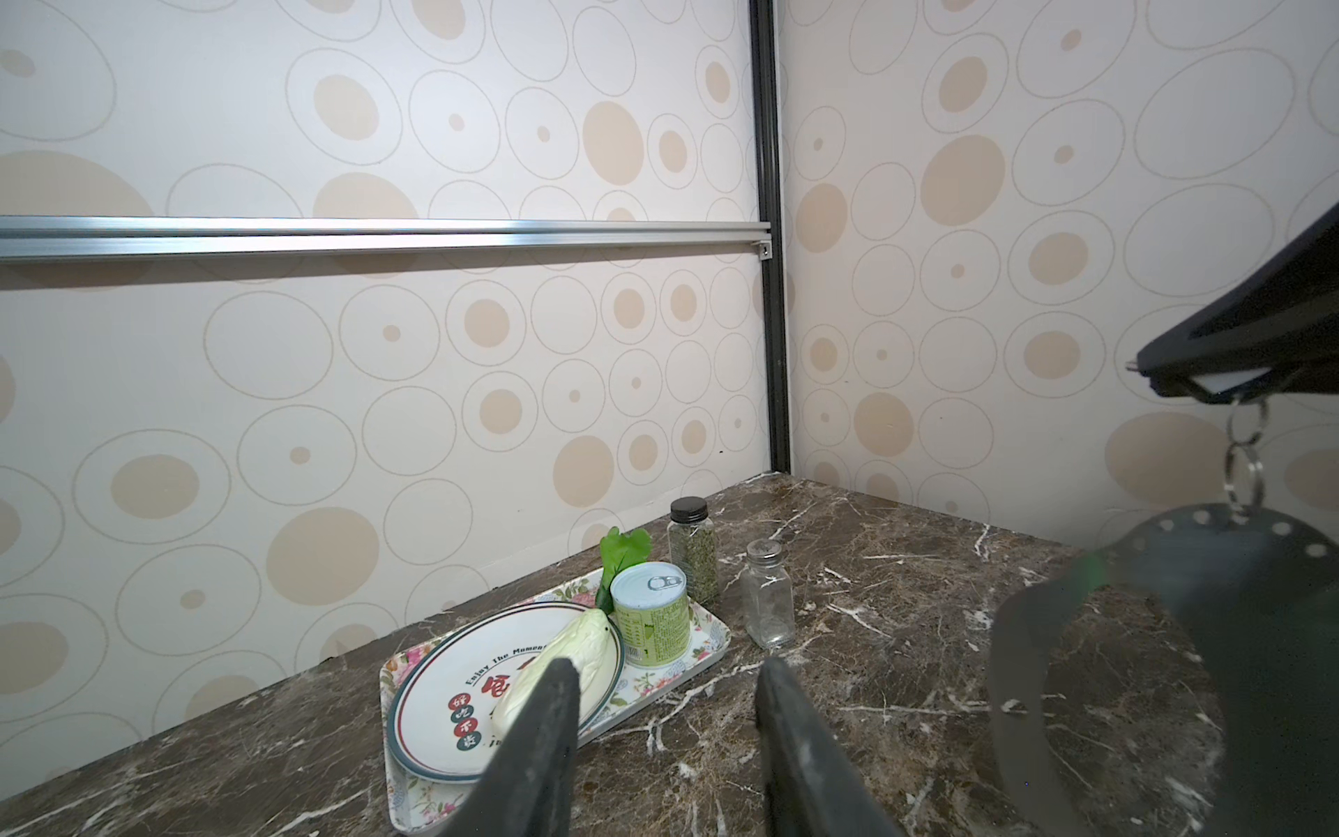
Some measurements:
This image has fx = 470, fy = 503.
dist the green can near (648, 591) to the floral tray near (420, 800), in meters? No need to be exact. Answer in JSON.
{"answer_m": 0.22}
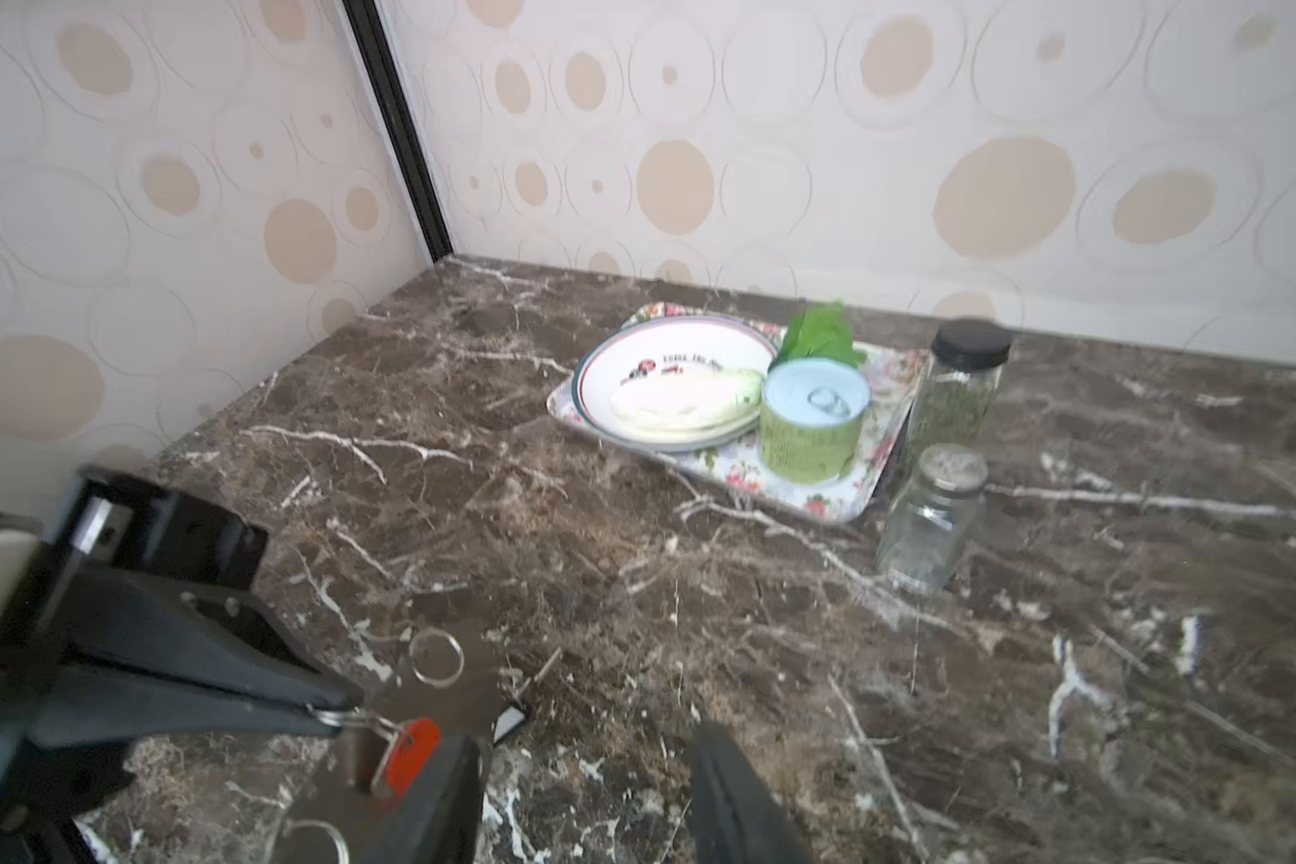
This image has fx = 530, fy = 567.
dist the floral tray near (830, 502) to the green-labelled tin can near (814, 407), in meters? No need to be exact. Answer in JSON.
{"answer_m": 0.07}
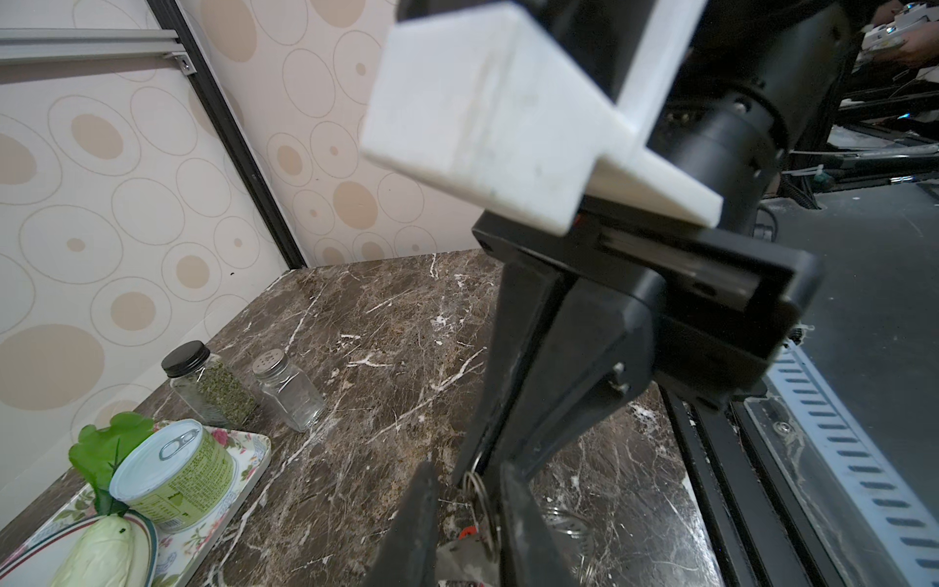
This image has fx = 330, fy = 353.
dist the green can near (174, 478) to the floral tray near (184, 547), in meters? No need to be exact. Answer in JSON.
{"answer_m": 0.06}
